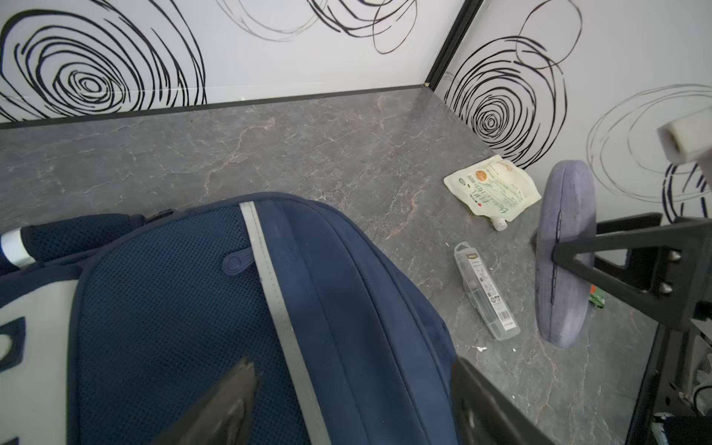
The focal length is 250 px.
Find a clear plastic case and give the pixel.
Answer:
(485,292)

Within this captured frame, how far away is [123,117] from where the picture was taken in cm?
36.4

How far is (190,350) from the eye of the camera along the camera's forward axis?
14.0cm

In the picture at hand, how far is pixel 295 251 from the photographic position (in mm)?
169

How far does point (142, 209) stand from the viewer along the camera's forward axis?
0.984 feet

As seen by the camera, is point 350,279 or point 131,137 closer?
point 350,279

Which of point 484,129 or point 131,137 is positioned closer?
point 131,137

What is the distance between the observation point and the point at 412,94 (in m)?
0.670

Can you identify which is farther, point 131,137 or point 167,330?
point 131,137

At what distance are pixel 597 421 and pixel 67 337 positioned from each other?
21.92 inches

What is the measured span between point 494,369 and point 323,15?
2.000ft

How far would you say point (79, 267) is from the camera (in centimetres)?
16.4

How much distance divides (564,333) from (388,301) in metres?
0.163

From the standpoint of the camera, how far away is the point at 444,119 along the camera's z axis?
645 millimetres

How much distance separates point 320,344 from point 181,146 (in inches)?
14.29

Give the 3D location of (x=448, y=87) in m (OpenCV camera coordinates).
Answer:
(0.285, -0.390, 0.744)

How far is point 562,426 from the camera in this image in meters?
0.313

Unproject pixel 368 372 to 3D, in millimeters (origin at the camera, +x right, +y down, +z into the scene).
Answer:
(9, 81, 148)
